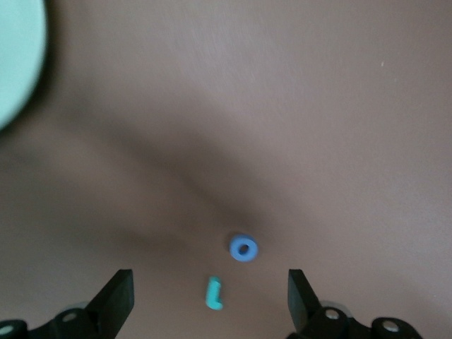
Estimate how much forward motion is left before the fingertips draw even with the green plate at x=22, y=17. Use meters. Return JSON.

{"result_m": 0.038}

